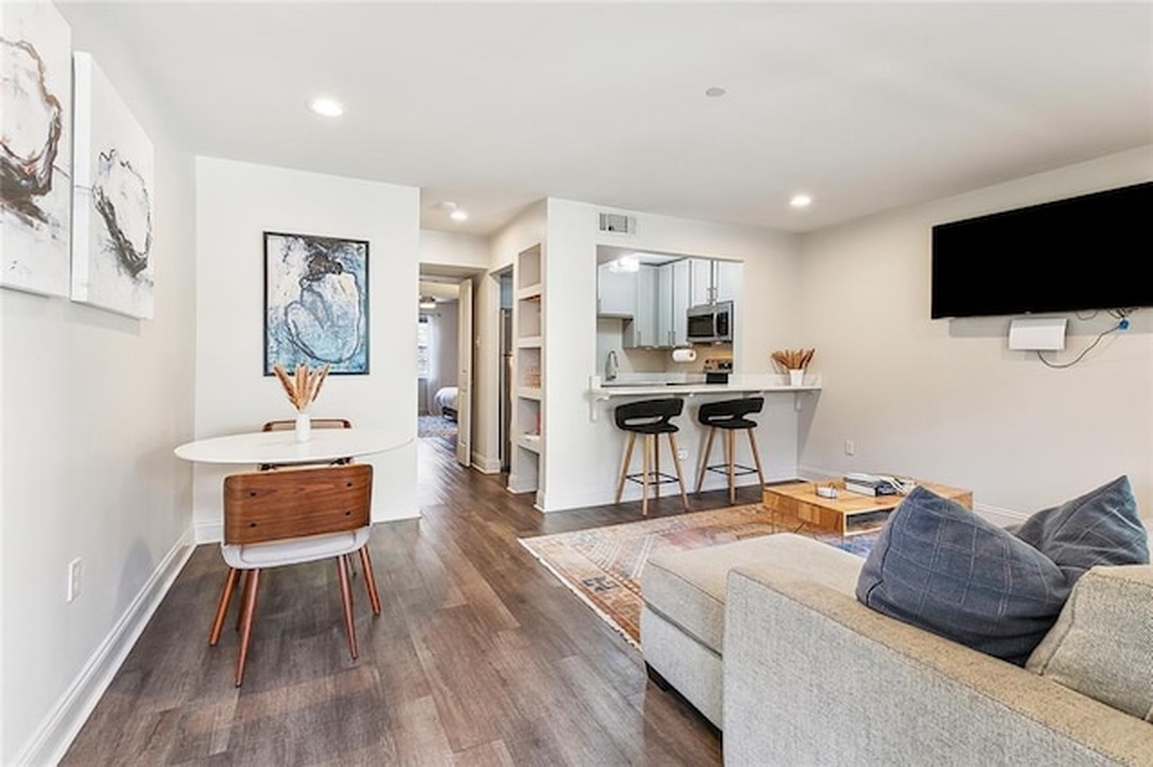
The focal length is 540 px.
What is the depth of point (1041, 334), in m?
3.490
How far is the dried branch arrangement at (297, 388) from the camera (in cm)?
262.3
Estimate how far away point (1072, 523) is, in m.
1.109
